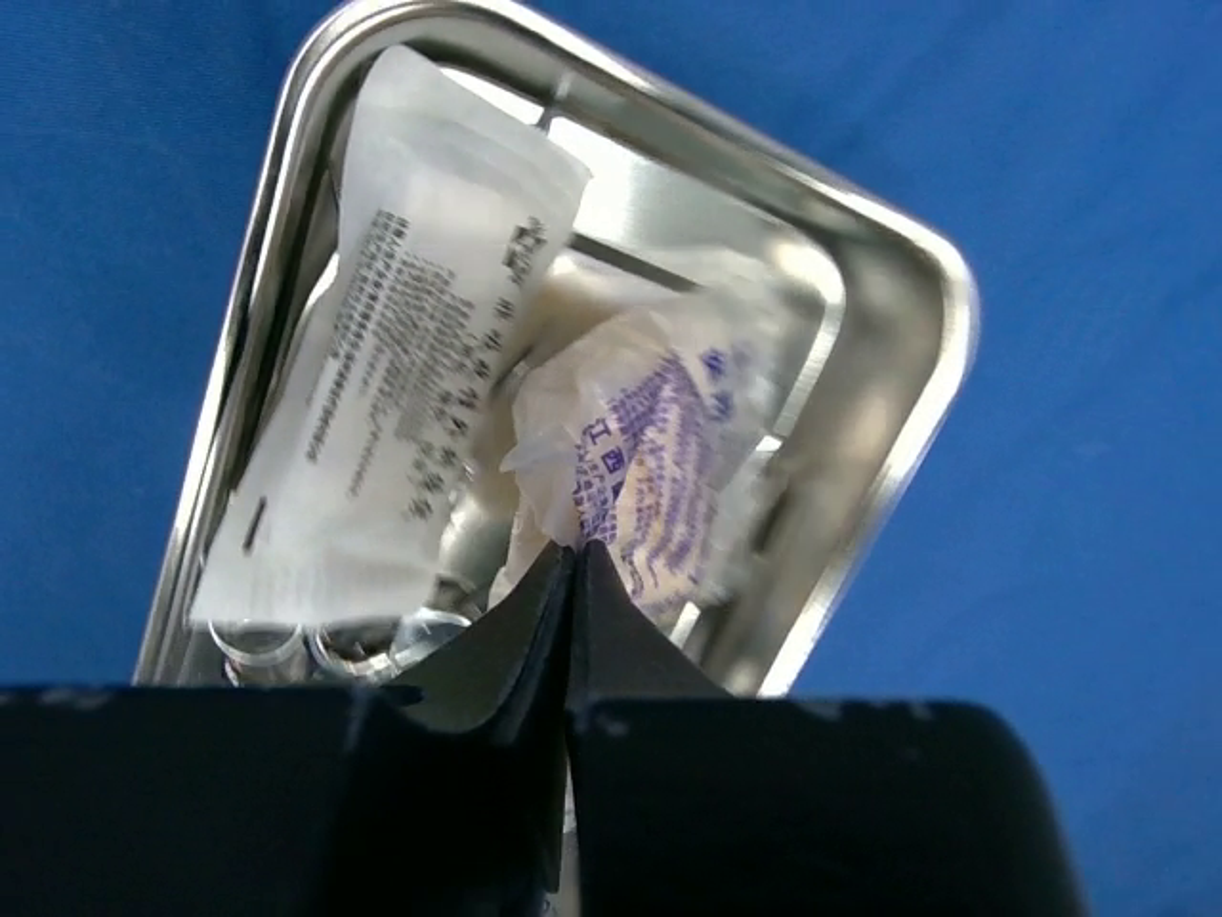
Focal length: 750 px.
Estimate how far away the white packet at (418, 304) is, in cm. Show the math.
True size ≈ 12.4 cm
Edge pixels: (314, 626), (485, 101)
Size in pixels = √((485 − 314)² + (626 − 101)²) = 552 px
Depth = focal length × true size ÷ size in pixels = 750 × 12.4 ÷ 552 = 16.8 cm
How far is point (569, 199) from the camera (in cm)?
17.0
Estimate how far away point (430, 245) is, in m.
0.154
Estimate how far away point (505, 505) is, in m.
0.209
